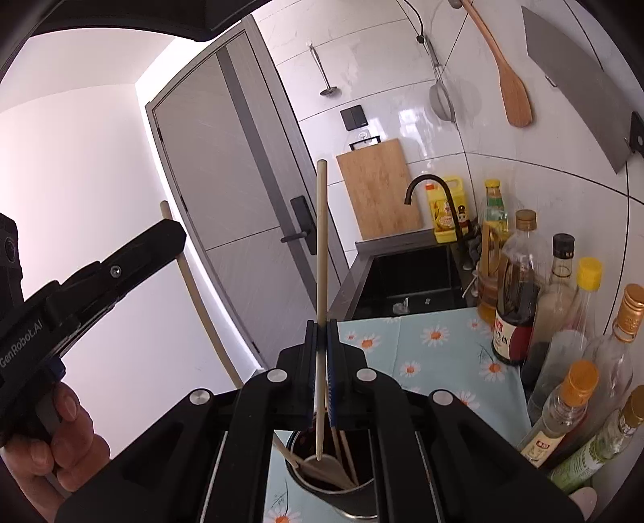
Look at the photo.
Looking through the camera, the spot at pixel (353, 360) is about 4 in away.
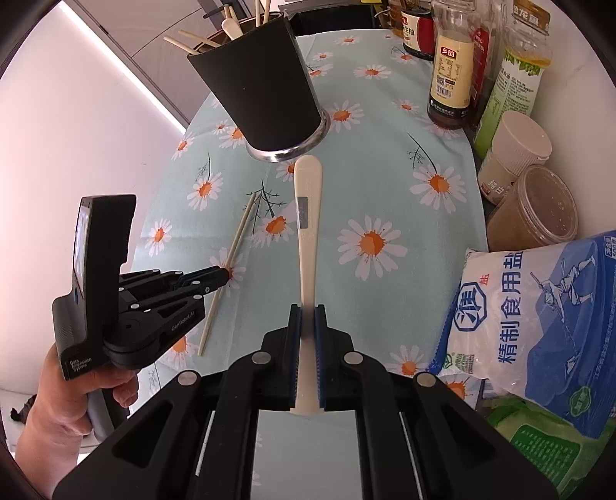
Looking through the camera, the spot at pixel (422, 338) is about 7 in away.
